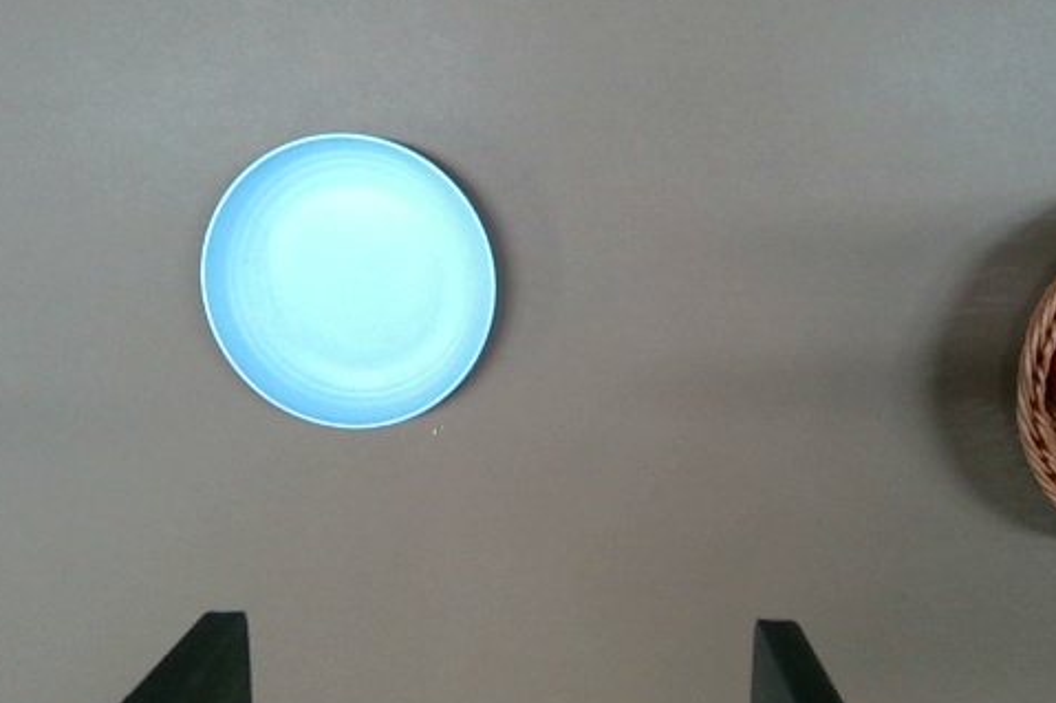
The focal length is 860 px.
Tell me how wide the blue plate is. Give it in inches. About 7.8 inches
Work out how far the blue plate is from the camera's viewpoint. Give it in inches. About 23.0 inches
